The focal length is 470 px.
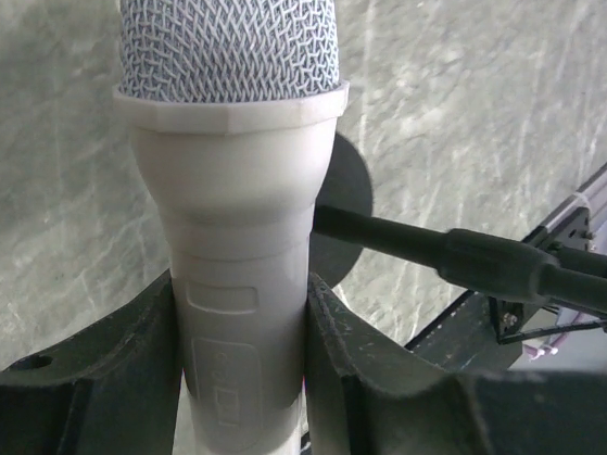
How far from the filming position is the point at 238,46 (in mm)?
79

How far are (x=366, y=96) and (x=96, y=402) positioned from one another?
28.8cm

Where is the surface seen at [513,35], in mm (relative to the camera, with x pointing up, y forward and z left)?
(166, 416, -180)

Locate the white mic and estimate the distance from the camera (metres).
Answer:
[235,222], 0.094 metres

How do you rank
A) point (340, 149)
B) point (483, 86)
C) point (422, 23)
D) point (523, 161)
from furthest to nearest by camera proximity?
point (523, 161) → point (483, 86) → point (422, 23) → point (340, 149)

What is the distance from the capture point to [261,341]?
11.0 cm

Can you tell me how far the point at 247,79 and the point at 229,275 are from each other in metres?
0.04

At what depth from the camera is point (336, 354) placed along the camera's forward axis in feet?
0.27

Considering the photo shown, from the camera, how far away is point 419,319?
1.327 ft

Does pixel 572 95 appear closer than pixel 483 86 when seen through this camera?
No

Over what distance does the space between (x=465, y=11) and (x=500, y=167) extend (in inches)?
5.72

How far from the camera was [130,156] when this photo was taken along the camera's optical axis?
221mm

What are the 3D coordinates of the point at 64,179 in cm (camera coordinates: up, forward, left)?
(2.2, 20.4, 10.8)

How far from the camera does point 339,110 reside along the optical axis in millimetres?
93

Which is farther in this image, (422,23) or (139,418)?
(422,23)

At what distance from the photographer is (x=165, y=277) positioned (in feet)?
0.42

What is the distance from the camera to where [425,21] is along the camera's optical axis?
339mm
